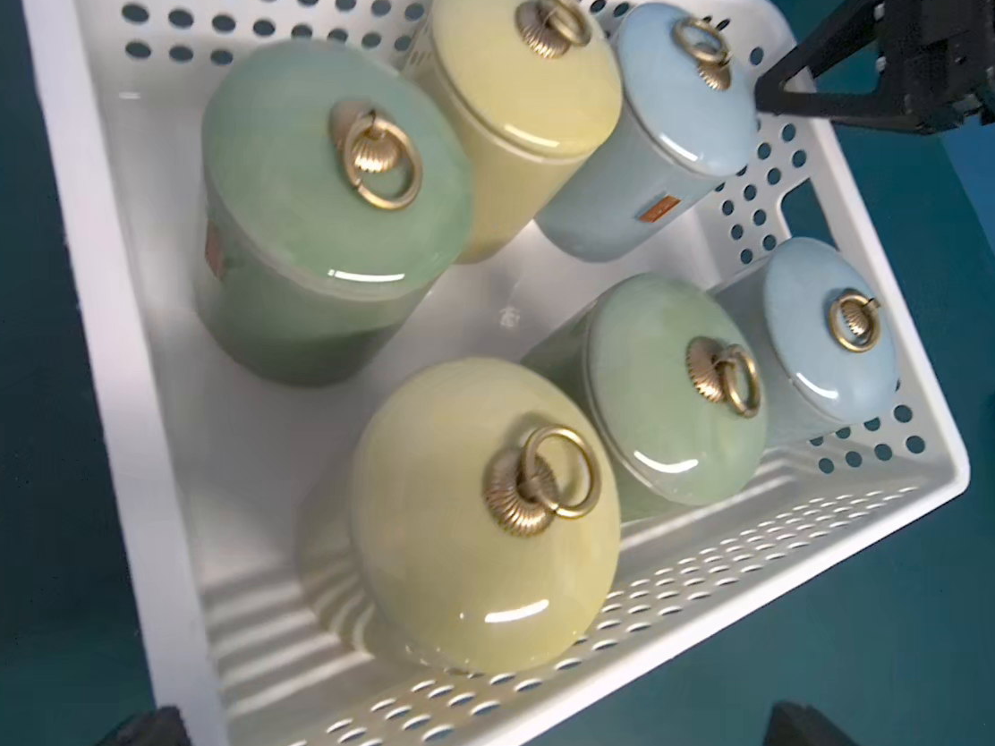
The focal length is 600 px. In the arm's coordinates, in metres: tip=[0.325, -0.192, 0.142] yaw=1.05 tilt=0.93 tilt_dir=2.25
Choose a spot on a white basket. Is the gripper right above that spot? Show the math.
White basket: pixel (333, 734)
Spot straight below the gripper: (314, 665)
Error right in the image: about 0.004 m
Error up in the image: about -0.016 m
Image right, in the arm's axes = (cos(yaw), sin(yaw)) = (cos(1.05), sin(1.05)) = (0.498, 0.867)
Image up, in the arm's axes = (-sin(yaw), cos(yaw)) = (-0.867, 0.498)
Move = error right * image right + error up * image up = 0.004 * (0.498, 0.867) + (-0.016) * (-0.867, 0.498) = (0.016, -0.004) m
Goal = tip + move = (0.325, -0.192) + (0.016, -0.004) = (0.341, -0.196) m
Distance to move = sqrt(0.016^2 + (-0.004)^2) = 0.016 m
Lined up (within 0.02 m)? 0.016 < 0.02, so yes
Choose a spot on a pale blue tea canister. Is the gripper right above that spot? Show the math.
Pale blue tea canister: pixel (673, 153)
Spot straight below the gripper: (314, 665)
Error right in the image: about 0.109 m
Error up in the image: about 0.177 m
Image right, in the arm's axes = (cos(yaw), sin(yaw)) = (cos(1.05), sin(1.05)) = (0.498, 0.867)
Image up, in the arm's axes = (-sin(yaw), cos(yaw)) = (-0.867, 0.498)
Move = error right * image right + error up * image up = 0.109 * (0.498, 0.867) + 0.177 * (-0.867, 0.498) = (-0.099, 0.183) m
Goal = tip + move = (0.325, -0.192) + (-0.099, 0.183) = (0.226, -0.009) m
Distance to move = sqrt((-0.099)^2 + 0.183^2) = 0.208 m
Lined up (within 0.02 m)? 0.208 >= 0.02, so no
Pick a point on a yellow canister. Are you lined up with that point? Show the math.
Yellow canister: pixel (512, 59)
Spot straight below the gripper: (314, 665)
Error right in the image: about 0.030 m
Error up in the image: about 0.177 m
Image right, in the arm's axes = (cos(yaw), sin(yaw)) = (cos(1.05), sin(1.05)) = (0.498, 0.867)
Image up, in the arm's axes = (-sin(yaw), cos(yaw)) = (-0.867, 0.498)
Move = error right * image right + error up * image up = 0.030 * (0.498, 0.867) + 0.177 * (-0.867, 0.498) = (-0.139, 0.114) m
Goal = tip + move = (0.325, -0.192) + (-0.139, 0.114) = (0.186, -0.078) m
Distance to move = sqrt((-0.139)^2 + 0.114^2) = 0.180 m
Lined up (within 0.02 m)? 0.180 >= 0.02, so no
